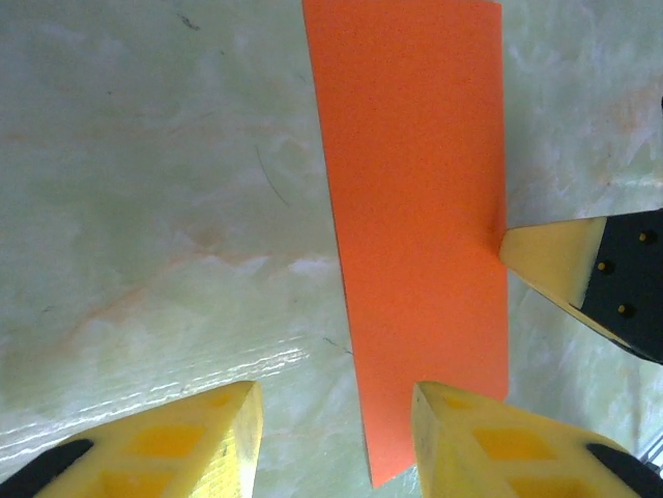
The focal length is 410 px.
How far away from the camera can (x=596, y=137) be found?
249mm

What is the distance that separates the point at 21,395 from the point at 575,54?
0.926 feet

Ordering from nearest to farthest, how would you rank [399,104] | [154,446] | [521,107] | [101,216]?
[154,446] < [101,216] < [399,104] < [521,107]

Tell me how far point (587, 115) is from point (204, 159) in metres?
0.23

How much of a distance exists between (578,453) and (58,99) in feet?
0.41

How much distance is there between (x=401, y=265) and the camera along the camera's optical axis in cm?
17.0

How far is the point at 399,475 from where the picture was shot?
19.2cm

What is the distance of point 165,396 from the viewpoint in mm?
122

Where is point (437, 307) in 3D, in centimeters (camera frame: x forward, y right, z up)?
(18.8, 4.9, -2.7)

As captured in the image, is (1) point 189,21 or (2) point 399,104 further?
(2) point 399,104

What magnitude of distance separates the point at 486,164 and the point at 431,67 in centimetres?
5.5

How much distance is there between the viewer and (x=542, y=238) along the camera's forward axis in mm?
166

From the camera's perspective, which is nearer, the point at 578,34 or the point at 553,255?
the point at 553,255

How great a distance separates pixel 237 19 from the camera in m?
0.12

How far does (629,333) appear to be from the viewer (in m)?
0.15

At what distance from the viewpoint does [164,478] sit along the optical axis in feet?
0.19

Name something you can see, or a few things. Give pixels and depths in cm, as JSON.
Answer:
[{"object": "long rectangle", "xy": [420, 208], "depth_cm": 17.1}]

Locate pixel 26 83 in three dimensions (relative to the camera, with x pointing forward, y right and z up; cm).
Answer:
(9.2, -7.0, 3.8)
